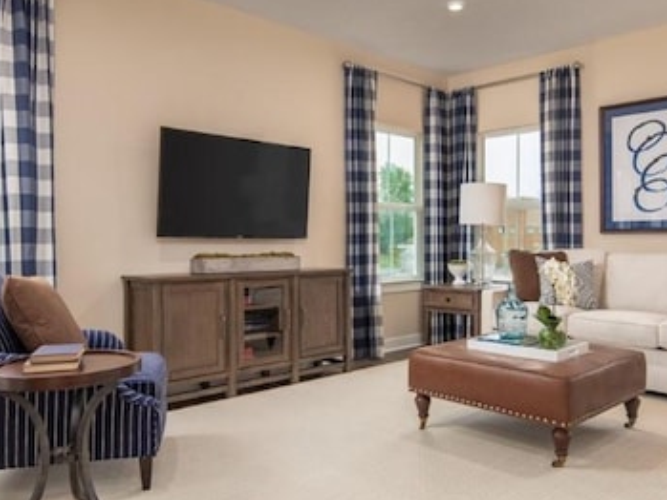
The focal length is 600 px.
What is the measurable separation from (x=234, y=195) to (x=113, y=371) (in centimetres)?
253

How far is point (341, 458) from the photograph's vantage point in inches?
115

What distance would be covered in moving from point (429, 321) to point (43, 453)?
4.02 meters

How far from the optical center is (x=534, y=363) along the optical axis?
295 cm

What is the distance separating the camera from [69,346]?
225cm

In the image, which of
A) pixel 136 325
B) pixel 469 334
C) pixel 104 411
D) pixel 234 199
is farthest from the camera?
pixel 469 334

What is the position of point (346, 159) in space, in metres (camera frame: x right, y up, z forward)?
(0.13, 0.82, 5.38)

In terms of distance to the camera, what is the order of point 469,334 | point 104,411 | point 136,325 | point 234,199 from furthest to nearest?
point 469,334 → point 234,199 → point 136,325 → point 104,411

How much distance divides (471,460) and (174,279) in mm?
2155

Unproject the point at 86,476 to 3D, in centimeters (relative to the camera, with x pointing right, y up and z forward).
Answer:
(-88, -81, 221)

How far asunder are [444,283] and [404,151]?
4.66 ft

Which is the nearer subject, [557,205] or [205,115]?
[205,115]

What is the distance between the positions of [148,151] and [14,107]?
2.91 ft

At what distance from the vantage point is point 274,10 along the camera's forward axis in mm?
4585

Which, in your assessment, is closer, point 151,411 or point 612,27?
point 151,411

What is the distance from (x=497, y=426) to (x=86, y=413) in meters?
2.18

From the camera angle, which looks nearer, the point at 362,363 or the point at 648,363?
the point at 648,363

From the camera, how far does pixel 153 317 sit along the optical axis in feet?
12.6

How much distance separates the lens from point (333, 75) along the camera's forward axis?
5299 mm

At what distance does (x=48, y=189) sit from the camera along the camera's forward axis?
3638mm

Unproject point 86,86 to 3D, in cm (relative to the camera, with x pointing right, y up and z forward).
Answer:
(-156, 105, 392)

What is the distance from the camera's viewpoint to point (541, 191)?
5442 millimetres

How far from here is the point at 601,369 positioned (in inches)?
113
